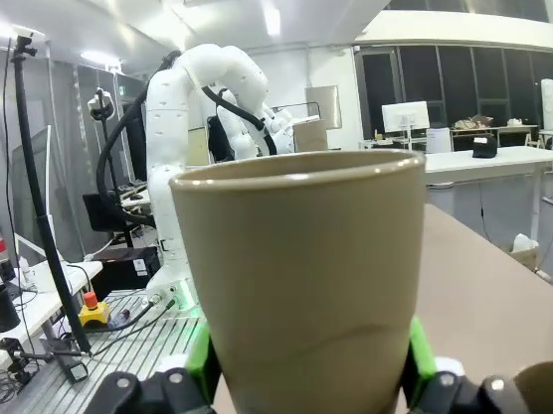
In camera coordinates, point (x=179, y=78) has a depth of 75.2 cm.
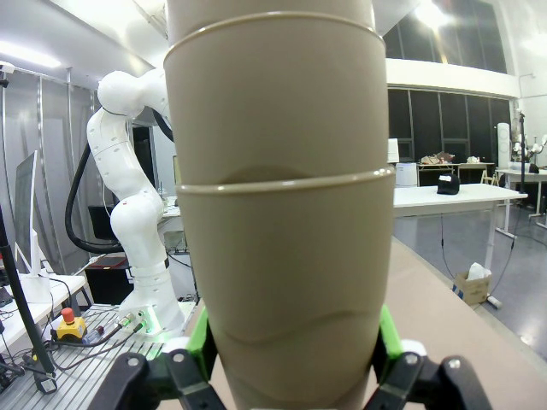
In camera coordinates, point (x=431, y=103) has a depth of 524.9 cm.
